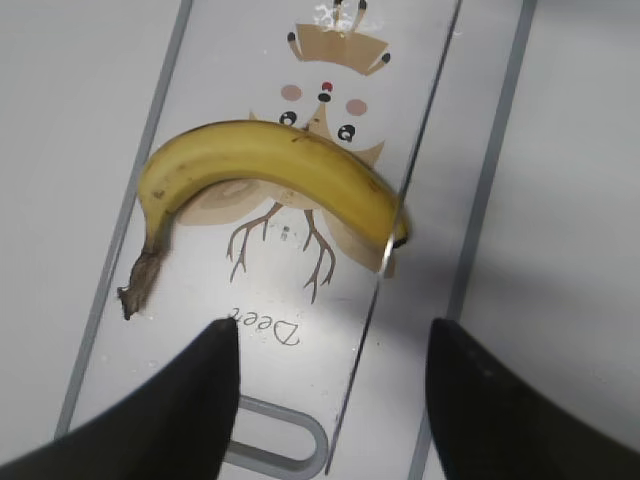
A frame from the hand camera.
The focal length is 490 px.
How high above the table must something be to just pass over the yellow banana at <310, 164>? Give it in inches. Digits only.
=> 1.4
